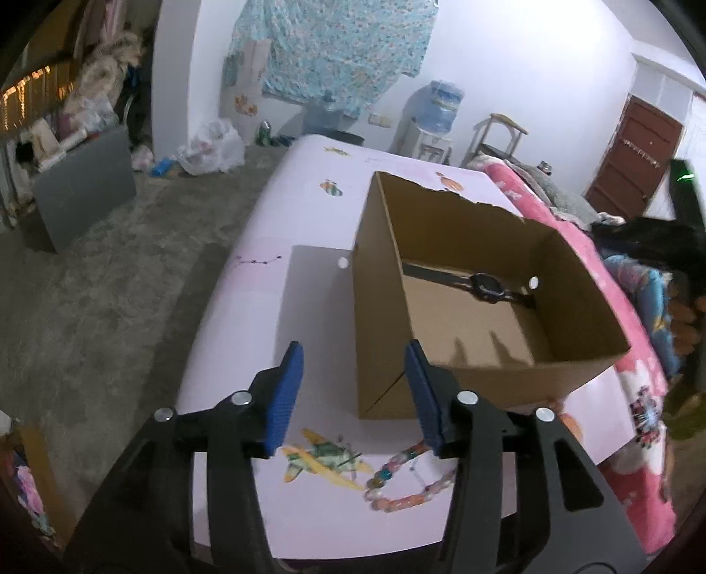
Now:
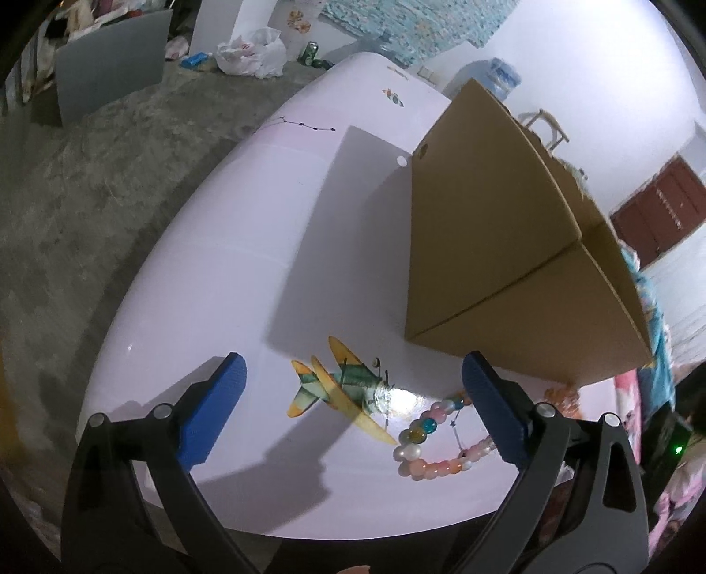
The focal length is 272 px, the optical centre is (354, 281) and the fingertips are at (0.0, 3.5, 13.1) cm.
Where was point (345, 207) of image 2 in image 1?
[299, 329]
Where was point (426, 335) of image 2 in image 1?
[373, 410]
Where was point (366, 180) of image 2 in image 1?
[315, 293]
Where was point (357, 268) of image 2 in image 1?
[315, 375]
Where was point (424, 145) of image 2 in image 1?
[356, 244]
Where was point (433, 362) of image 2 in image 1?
[384, 429]
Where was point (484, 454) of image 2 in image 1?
[444, 487]
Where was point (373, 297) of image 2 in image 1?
[330, 393]
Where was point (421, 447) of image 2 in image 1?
[382, 490]
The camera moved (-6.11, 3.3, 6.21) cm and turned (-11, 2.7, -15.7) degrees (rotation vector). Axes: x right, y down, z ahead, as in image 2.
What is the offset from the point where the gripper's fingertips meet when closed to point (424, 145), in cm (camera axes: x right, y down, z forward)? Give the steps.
Match in image 1: (356, 244)
Lens distortion: too large to triangulate
Estimated depth ≈ 23.3 cm
Right of the camera ≈ 6.7 cm
Down from the camera ≈ -13.1 cm
From the fingertips = (right, down, depth) − fingertips = (6.7, -13.1, 23.3) − (0.0, 3.5, 13.1) = (6.7, -16.6, 10.2) cm
Between the fingers? no
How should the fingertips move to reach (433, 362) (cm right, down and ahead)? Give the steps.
Match in image 1: (384, 429)
Lens distortion: large, but it mostly cancels out here
Without the rotation = (384, 429) rotated by (11, -2.7, 15.7) degrees = (338, 368)
Parallax in x = 338 − 433 = -95 px
Pixels from centre = 338 − 354 = -16 px
Depth = (focal length × move right − pixels from centre × move ahead) / parallax = (272 × (-6.11) − (-16) × 6.21) / (-95) = (-1661.92 − (-99.36)) / (-95) = -1562.56 / (-95) = 16.4 cm
Right of the camera ≈ 5.1 cm
Down from the camera ≈ 5.2 cm
From the fingertips = (right, down, depth) − fingertips = (5.1, 5.2, 16.4) − (0.0, 3.5, 13.1) = (5.1, 1.7, 3.3) cm
Between the fingers? no
